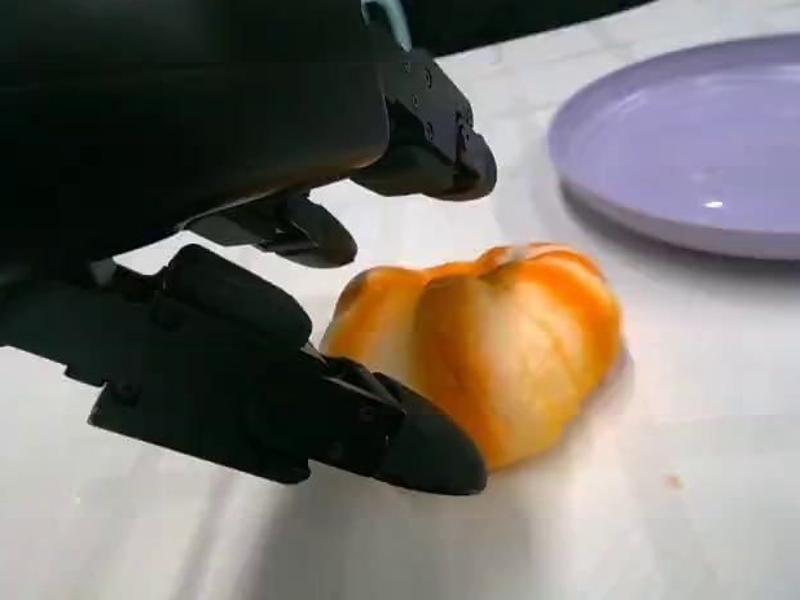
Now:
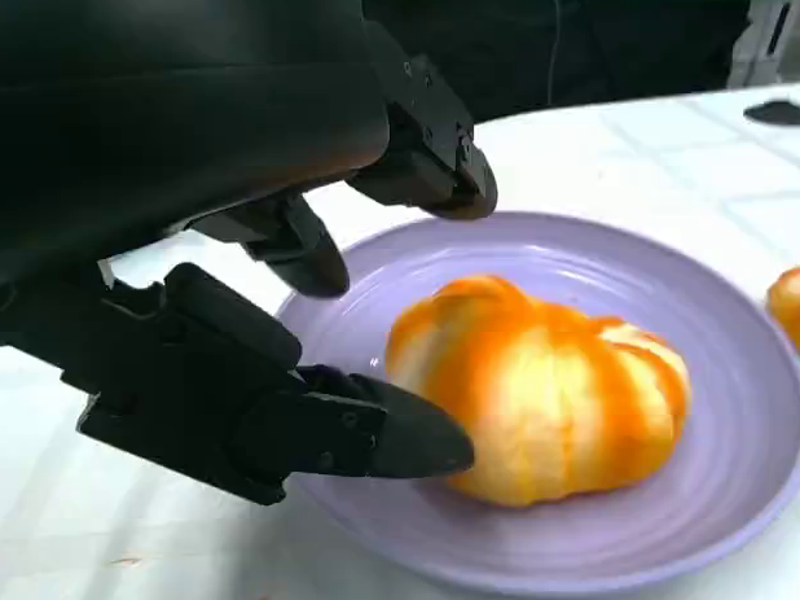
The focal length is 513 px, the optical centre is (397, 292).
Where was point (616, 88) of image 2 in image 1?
out of view
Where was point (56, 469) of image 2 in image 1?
[390, 251]
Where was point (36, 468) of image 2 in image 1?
[375, 251]
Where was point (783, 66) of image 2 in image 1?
out of view
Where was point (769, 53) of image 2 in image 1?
out of view
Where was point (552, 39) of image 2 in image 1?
out of view
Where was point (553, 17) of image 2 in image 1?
out of view
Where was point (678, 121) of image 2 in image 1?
out of view
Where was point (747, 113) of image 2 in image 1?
out of view
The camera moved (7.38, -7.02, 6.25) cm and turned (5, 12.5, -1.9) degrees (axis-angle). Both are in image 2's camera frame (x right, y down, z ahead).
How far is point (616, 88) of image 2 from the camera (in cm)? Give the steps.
In image 1: out of view, so can't triangulate
Estimated depth ≈ 78.0 cm
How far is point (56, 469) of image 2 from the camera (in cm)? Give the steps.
In image 1: (390, 251)
Lens distortion: small
Without the rotation = (390, 251) rotated by (-5, -12.5, 1.9) degrees = (277, 293)
Disparity in x = 277 - 56 = 221 px
Pixels from centre = 277 - 397 = -120 px
Depth = (focal length · move right - pixels from centre · move ahead) / disparity = (513 · 7.38 - (-120) · 6.25) / 221 = (3785.94 - (-750)) / 221 = 4535.94 / 221 = 20.5 cm
